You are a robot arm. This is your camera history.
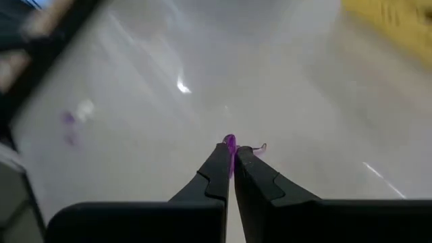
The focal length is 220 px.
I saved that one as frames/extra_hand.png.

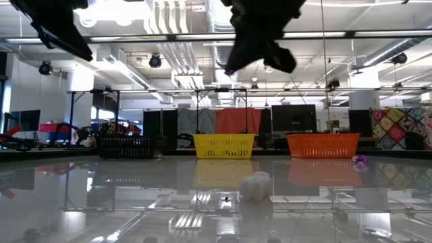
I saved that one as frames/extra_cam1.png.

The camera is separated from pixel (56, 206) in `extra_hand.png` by 363 millimetres.
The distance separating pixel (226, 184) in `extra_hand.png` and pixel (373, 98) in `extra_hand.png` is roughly 217 millimetres.
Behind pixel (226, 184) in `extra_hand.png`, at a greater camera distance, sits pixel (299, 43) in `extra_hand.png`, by 187 millimetres.
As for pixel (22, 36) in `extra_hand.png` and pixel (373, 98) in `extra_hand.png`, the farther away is pixel (22, 36) in `extra_hand.png`.
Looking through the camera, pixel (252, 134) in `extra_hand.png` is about 257 millimetres away.
